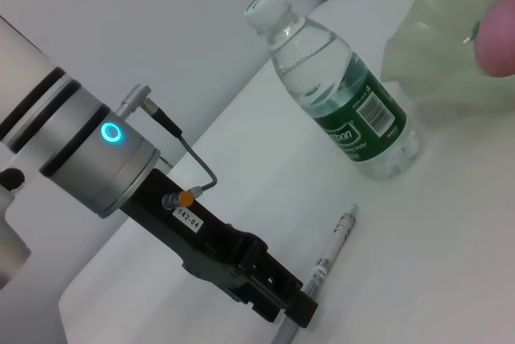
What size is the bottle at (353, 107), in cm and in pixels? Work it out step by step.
True size ≈ 17.9 cm
Endpoints: (253, 0), (408, 166)
Size in the image = √((408 - 253)² + (166 - 0)²) = 227 px
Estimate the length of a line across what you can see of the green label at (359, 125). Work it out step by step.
True size ≈ 5.4 cm
Endpoints: (338, 144), (391, 99)
Size in the image = √((391 - 338)² + (144 - 99)²) = 70 px
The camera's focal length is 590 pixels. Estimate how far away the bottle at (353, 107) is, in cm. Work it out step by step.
Depth = focal length × true size / size in the image = 590 × 17.9 / 227 = 46.5 cm
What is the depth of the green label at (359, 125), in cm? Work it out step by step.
Depth = focal length × true size / size in the image = 590 × 5.4 / 70 = 45.5 cm
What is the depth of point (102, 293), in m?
0.73
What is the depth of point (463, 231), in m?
0.39
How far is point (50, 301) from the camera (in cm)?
84.1
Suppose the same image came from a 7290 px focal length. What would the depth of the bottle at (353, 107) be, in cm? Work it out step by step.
Depth = focal length × true size / size in the image = 7290 × 17.9 / 227 = 574.9 cm
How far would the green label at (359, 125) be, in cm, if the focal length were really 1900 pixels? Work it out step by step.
Depth = focal length × true size / size in the image = 1900 × 5.4 / 70 = 146.6 cm
